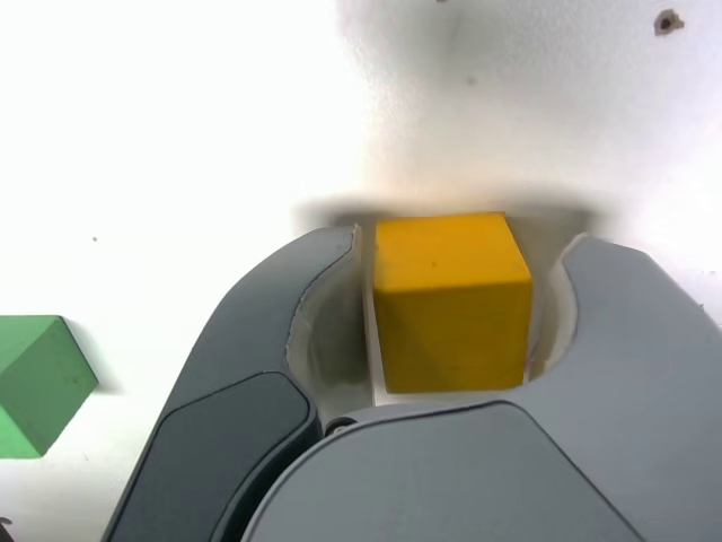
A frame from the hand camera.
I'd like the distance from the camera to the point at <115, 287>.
17.0 cm
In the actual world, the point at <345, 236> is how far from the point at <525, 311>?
4.9 cm
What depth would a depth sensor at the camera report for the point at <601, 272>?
8.6 cm
